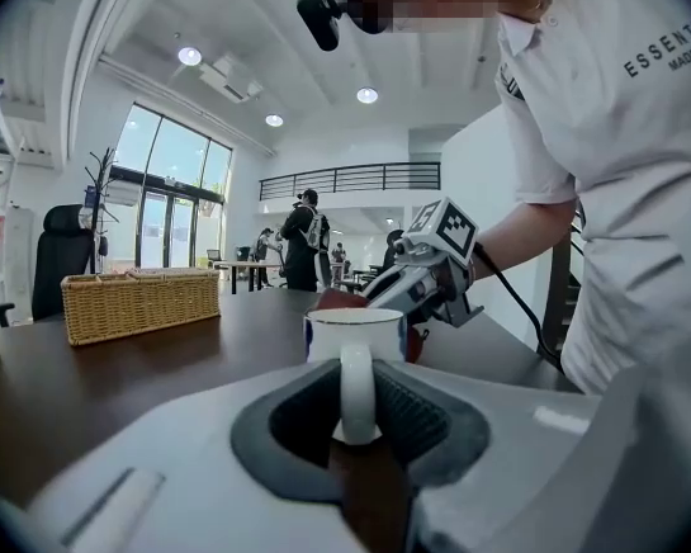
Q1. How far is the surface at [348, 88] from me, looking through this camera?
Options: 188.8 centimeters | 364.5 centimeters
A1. 364.5 centimeters

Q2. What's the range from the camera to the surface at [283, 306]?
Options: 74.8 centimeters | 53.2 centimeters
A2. 53.2 centimeters

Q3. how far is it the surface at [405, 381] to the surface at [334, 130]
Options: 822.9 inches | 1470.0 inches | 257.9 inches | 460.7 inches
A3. 257.9 inches

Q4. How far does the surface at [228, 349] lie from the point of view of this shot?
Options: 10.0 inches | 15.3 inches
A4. 10.0 inches

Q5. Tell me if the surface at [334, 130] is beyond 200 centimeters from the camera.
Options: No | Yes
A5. Yes

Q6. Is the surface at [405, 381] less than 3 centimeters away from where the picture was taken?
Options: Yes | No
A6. No

